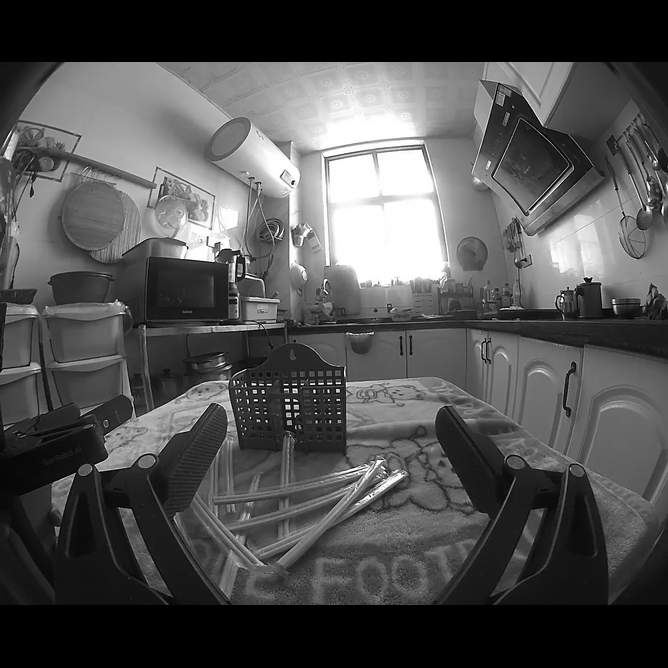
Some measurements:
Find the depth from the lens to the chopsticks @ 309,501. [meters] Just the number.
0.236

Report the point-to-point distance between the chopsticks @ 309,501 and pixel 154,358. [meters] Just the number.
1.292

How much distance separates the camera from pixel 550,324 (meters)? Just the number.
0.474

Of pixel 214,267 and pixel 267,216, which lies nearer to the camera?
pixel 214,267

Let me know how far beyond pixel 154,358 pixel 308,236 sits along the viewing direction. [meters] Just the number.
1.205

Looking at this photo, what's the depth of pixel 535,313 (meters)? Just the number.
0.954

